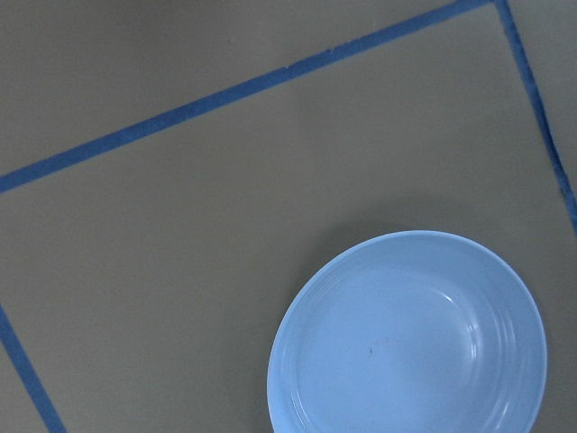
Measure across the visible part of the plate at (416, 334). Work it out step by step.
Real size: about 19.5 cm
Edge pixels: (278, 331), (544, 331)
Apparent size = 544 - 278 = 266 px
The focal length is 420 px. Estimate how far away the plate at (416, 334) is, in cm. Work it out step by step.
Distance from the camera = focal length * real size / apparent size = 420 * 19.5 / 266 = 30.8 cm
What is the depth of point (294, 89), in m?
0.290
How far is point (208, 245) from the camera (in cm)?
28.7
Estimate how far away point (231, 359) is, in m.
0.295
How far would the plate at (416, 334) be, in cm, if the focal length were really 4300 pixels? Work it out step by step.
Distance from the camera = focal length * real size / apparent size = 4300 * 19.5 / 266 = 315.2 cm
